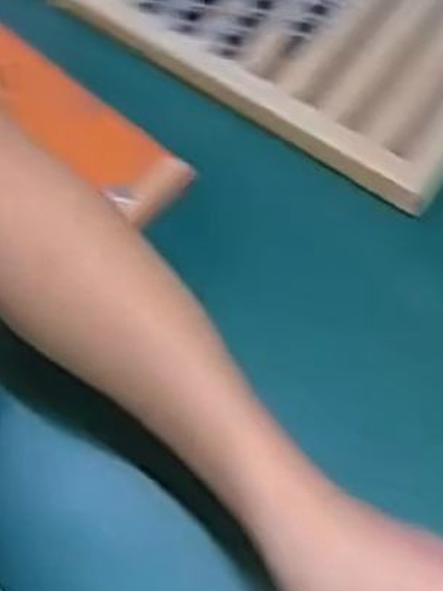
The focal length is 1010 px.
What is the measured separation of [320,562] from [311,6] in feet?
1.097

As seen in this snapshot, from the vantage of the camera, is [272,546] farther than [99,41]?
No

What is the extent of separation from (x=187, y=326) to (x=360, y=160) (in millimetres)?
181

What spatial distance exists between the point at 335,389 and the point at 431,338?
61 mm

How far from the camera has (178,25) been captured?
0.611m

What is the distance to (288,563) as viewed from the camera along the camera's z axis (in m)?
0.460

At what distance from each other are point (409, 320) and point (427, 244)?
47mm

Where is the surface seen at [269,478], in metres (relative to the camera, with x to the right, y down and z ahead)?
(0.021, 0.081, 0.464)

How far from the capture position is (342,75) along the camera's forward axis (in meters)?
0.612

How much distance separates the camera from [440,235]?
593 mm

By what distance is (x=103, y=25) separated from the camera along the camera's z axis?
62.3cm

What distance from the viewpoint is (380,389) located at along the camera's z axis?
0.574 meters

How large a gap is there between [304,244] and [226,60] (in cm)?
12.1

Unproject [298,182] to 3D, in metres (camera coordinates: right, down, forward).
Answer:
(0.046, -0.068, 0.603)

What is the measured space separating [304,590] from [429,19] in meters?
0.365

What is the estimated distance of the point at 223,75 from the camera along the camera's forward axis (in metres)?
0.606

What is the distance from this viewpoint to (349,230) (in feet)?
1.952

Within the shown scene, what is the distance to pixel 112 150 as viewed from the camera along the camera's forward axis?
0.591 m

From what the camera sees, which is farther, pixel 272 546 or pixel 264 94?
pixel 264 94

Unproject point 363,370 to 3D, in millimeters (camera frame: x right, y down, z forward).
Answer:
(79, 41, 579)
